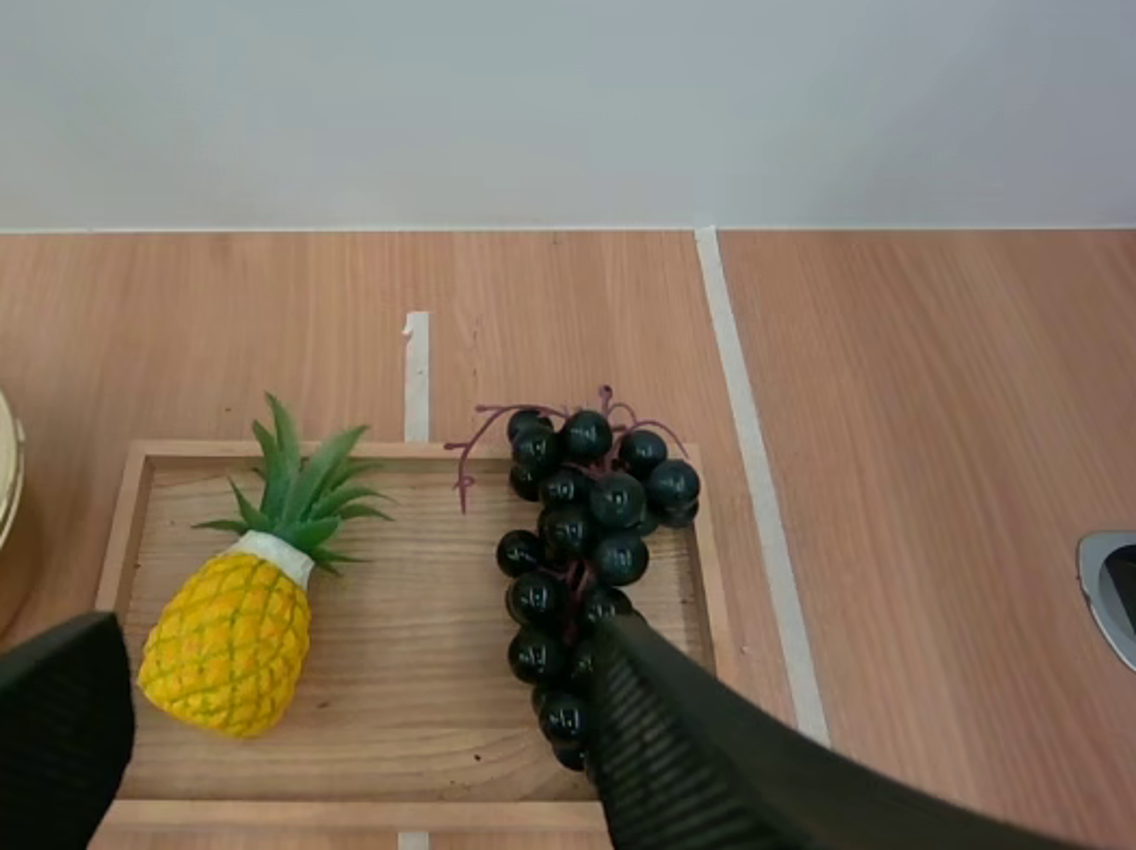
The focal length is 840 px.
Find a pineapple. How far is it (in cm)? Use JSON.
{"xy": [226, 649], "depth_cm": 29.4}
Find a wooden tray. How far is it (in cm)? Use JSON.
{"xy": [410, 729], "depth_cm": 33.6}
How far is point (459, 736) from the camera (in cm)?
33.6
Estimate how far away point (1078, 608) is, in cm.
37.2
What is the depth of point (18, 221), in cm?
47.0
